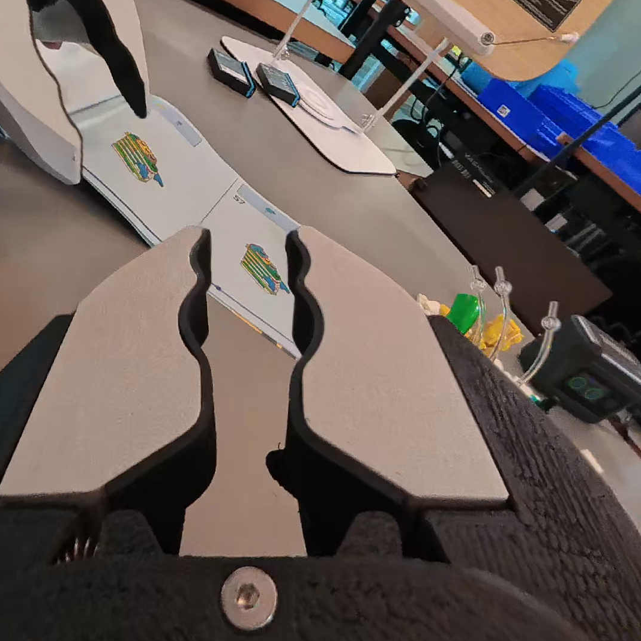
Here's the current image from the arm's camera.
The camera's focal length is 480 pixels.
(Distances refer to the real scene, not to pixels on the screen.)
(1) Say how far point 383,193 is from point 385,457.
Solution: 0.476 m.
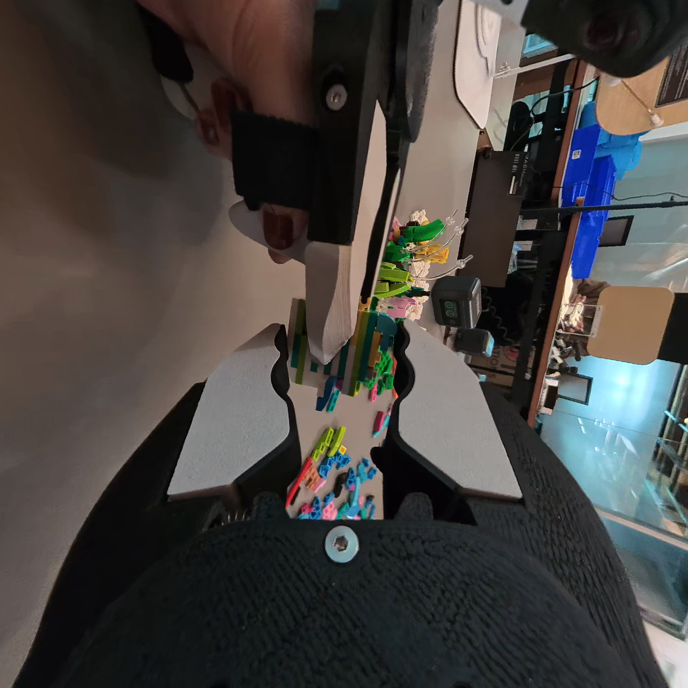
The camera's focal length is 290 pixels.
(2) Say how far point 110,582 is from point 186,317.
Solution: 0.132 m.
